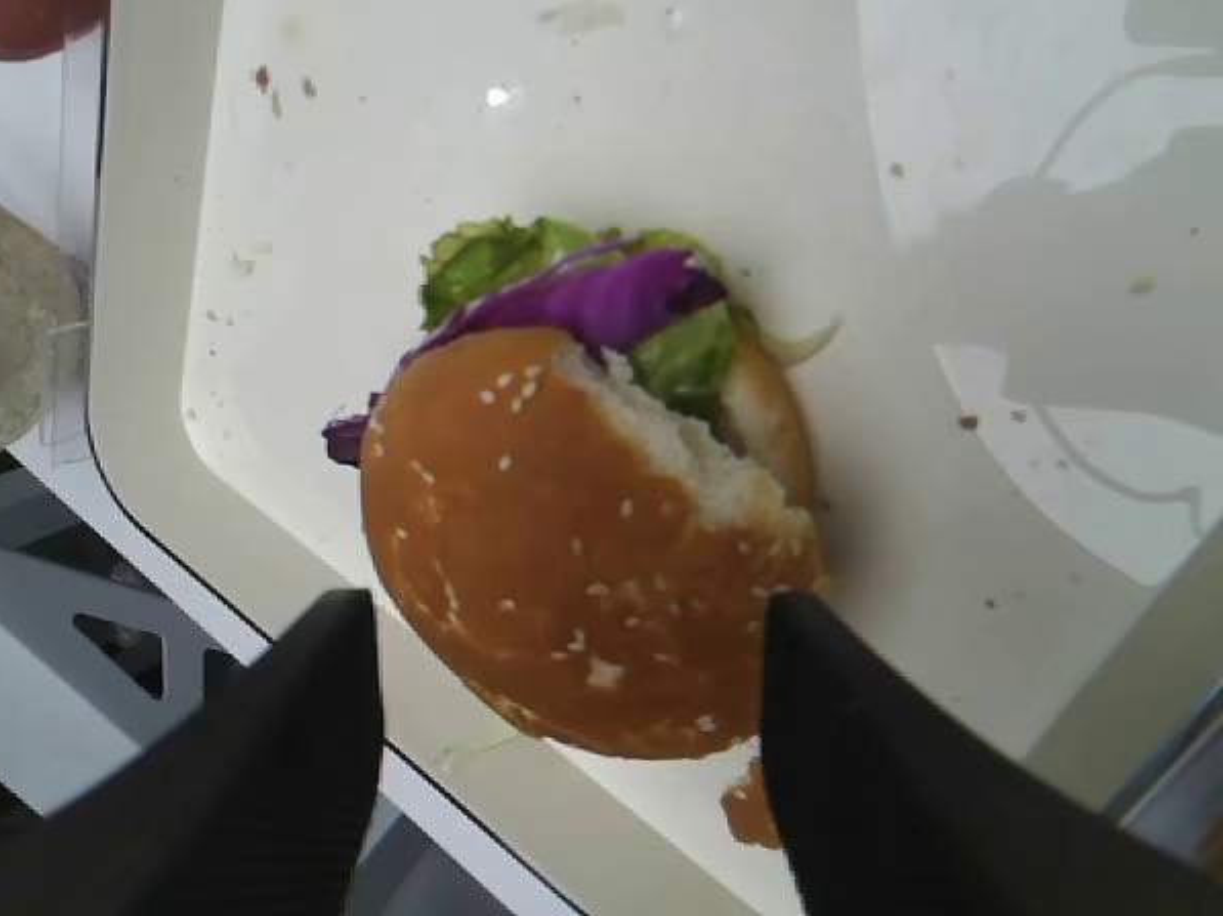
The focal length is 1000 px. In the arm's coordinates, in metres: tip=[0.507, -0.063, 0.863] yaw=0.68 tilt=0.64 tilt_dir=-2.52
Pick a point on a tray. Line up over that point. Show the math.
Tray: pixel (154, 343)
Going straight down, the gripper lands at: (749, 527)
Gap right in the picture ≈ -0.197 m
Gap up in the picture ≈ -0.013 m (measured in the arm's xy plane; from this camera angle, the point appears above the landing spot)
Picture right, in the arm's axes = (cos(yaw), sin(yaw)) = (cos(0.68), sin(0.68)) = (0.778, 0.629)
Picture up, in the arm's axes = (-sin(yaw), cos(yaw)) = (-0.629, 0.778)
Move = gap right × picture right + gap up × picture up = -0.197 × (0.778, 0.629) + (-0.013) × (-0.629, 0.778) = (-0.145, -0.134) m
Goal = tip + move = (0.507, -0.063) + (-0.145, -0.134) = (0.362, -0.197) m
Length of the move = √((-0.145)² + (-0.134)²) = 0.197 m
Lined up before moving (within 0.02 m)? 0.197 ≥ 0.02, so no
